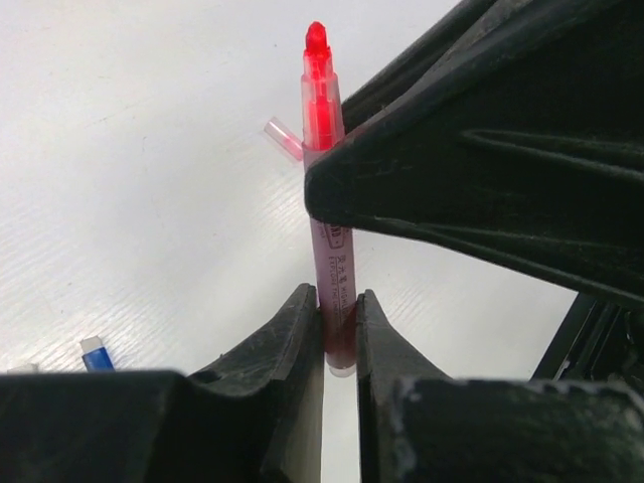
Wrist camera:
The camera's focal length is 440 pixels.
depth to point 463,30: 0.094 m
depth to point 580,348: 0.422 m
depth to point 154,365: 0.274 m
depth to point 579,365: 0.413 m
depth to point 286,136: 0.355 m
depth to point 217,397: 0.043 m
